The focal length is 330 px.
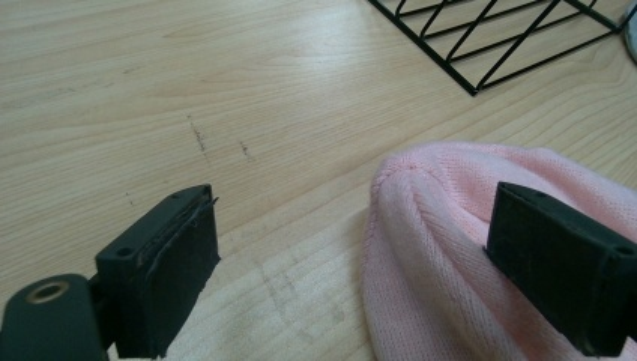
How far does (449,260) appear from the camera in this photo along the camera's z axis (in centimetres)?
9.7

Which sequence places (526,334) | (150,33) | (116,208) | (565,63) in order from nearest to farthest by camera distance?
(526,334) < (116,208) < (150,33) < (565,63)

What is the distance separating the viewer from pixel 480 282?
0.088 m

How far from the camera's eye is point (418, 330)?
0.365 feet

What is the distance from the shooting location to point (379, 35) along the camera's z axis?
0.257 m

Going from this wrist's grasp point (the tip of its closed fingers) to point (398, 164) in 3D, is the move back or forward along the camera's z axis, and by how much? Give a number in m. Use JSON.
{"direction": "forward", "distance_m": 0.023}

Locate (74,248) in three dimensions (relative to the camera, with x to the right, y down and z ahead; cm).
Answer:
(-11.3, 3.2, 14.9)

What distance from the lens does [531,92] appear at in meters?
0.238

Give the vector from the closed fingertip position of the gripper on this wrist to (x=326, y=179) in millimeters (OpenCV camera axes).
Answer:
(-5, -8, 68)

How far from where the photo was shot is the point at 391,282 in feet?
0.406

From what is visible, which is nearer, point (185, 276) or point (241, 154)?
point (185, 276)

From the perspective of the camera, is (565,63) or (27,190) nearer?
(27,190)

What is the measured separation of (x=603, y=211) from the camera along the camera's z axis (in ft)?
0.411

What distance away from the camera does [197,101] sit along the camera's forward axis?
203mm

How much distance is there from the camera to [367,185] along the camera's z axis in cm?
18.3

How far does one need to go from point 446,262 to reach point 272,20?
23.0 cm

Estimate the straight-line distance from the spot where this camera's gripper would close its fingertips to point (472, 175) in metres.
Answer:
0.058

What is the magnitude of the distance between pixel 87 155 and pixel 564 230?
0.209m

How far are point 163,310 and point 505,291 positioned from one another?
0.083 metres

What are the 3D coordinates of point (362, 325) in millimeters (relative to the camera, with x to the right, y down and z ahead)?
(19, 64, 144)

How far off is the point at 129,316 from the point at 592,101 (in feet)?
1.011

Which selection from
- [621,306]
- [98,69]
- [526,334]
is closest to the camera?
[621,306]

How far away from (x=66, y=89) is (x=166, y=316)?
0.197 meters

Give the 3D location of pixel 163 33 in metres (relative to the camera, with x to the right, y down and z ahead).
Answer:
(-0.113, -0.106, 0.234)

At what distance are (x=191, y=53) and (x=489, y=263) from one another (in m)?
0.222

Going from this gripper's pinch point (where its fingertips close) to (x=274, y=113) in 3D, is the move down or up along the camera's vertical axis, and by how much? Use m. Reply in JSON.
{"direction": "up", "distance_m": 0.049}

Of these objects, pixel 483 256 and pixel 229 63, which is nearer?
pixel 483 256
